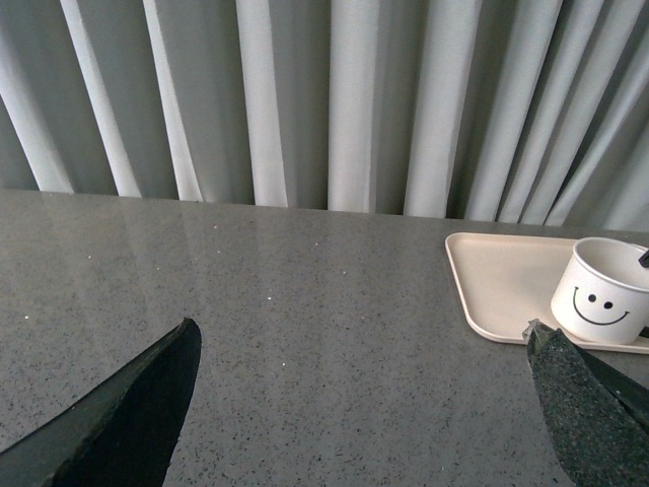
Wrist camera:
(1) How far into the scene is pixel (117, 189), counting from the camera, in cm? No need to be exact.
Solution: 76 cm
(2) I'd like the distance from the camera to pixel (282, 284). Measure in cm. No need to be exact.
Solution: 52 cm
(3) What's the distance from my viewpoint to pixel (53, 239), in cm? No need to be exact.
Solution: 61 cm
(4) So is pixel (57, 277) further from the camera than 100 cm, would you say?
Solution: No
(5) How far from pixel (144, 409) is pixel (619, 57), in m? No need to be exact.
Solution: 0.67 m
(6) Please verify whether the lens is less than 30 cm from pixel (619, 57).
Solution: No
